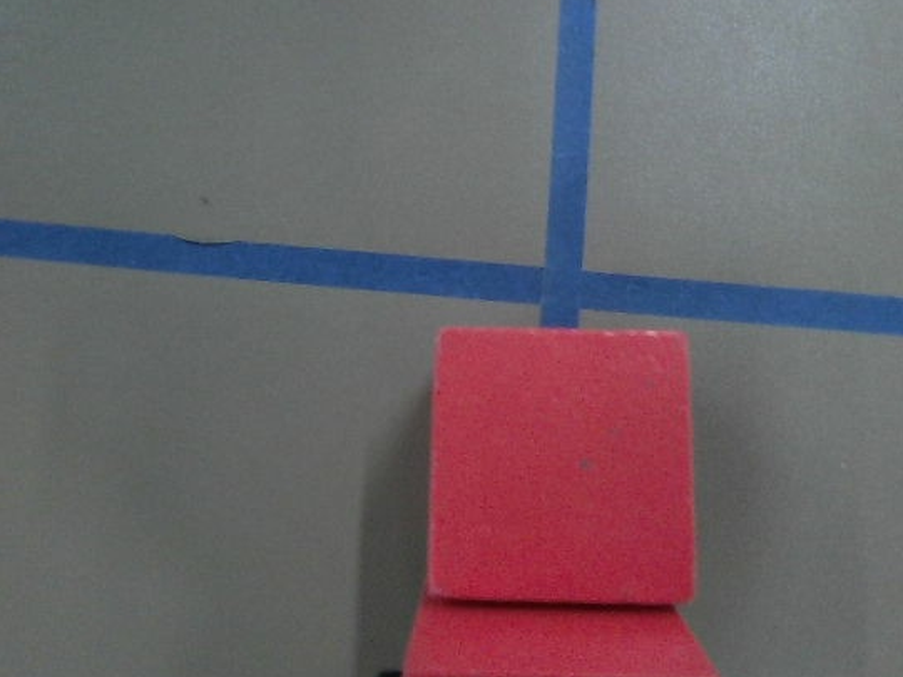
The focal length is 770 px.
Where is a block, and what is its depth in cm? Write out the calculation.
Position in the image: (564, 427)
Edge pixels: (560, 601), (566, 330)
Apparent span = √((566 - 560)² + (601 - 330)²) = 271 px
Actual span ≈ 5.1 cm
Distance = focal length × actual span / apparent span = 770 × 5.1 / 271 = 14.5 cm
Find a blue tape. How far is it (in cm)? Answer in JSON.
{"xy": [559, 310], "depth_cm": 20.1}
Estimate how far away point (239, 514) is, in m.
0.196
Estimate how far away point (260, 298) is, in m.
0.204
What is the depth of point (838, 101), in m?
0.207
